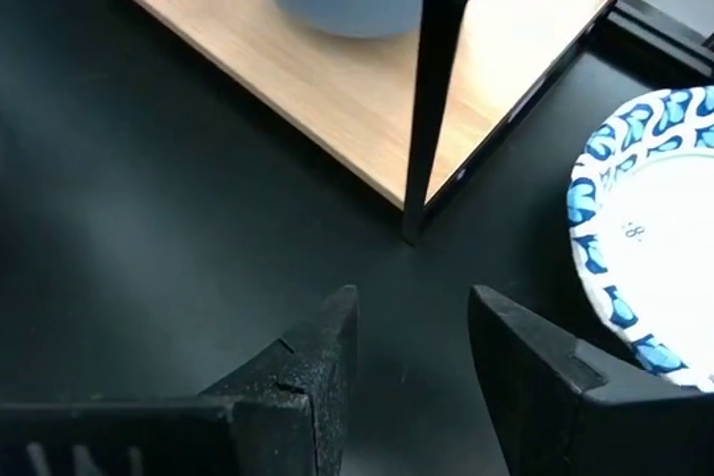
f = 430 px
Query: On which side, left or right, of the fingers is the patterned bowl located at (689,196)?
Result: right
